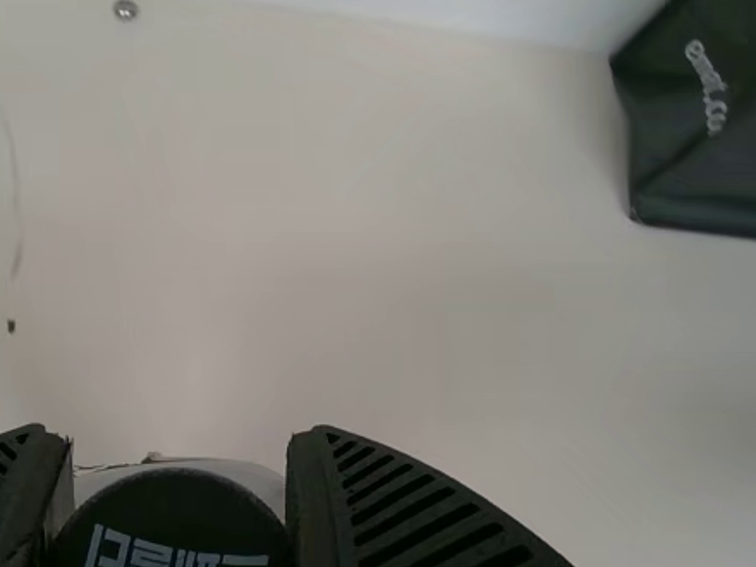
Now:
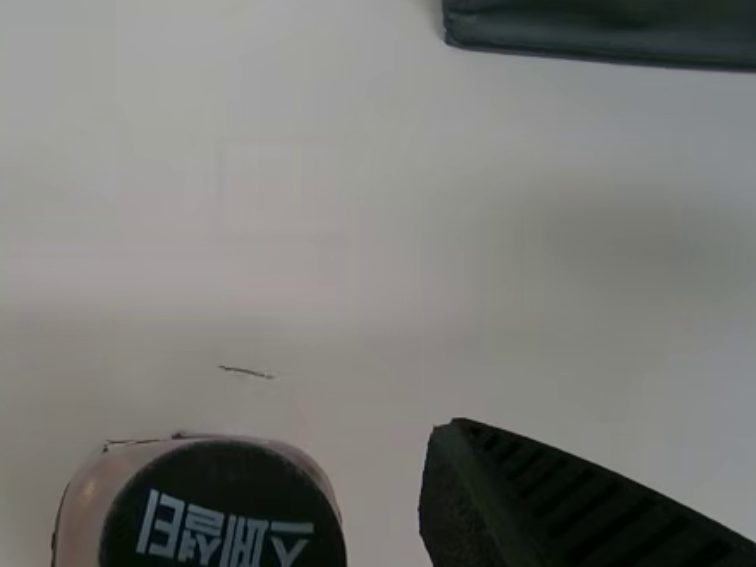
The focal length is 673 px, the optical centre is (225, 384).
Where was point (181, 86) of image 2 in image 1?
[406, 260]
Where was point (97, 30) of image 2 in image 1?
[330, 198]
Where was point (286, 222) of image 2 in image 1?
[499, 399]
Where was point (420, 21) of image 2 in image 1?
[609, 196]
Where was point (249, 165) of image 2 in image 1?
[467, 342]
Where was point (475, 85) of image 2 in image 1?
[656, 263]
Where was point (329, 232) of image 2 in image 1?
[535, 410]
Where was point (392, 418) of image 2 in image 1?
out of view
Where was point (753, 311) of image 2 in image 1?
out of view
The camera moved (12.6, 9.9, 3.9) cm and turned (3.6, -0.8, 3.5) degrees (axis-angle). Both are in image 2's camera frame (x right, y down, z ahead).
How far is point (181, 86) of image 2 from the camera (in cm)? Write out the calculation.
Match in image 1: (406, 260)
Lens distortion: small
Without the rotation = (406, 260) rotated by (-3.6, 0.8, -3.5) degrees = (408, 292)
Parallax in x = 408 - 181 = 227 px
Pixels from centre = 408 - 225 = 183 px
Depth = (focal length · move right - pixels from centre · move ahead) / parallax = (673 · 12.6 - 183 · 3.9) / 227 = (8479.8 - 713.7) / 227 = 7766.1 / 227 = 34.2 cm
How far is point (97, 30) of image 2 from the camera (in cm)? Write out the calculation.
Match in image 1: (330, 198)
Lens distortion: small
Without the rotation = (330, 198) rotated by (-3.6, 0.8, -3.5) degrees = (328, 236)
Parallax in x = 328 - 97 = 231 px
Pixels from centre = 328 - 225 = 103 px
Depth = (focal length · move right - pixels from centre · move ahead) / parallax = (673 · 12.6 - 103 · 3.9) / 231 = (8479.8 - 401.7) / 231 = 8078.1 / 231 = 35.0 cm
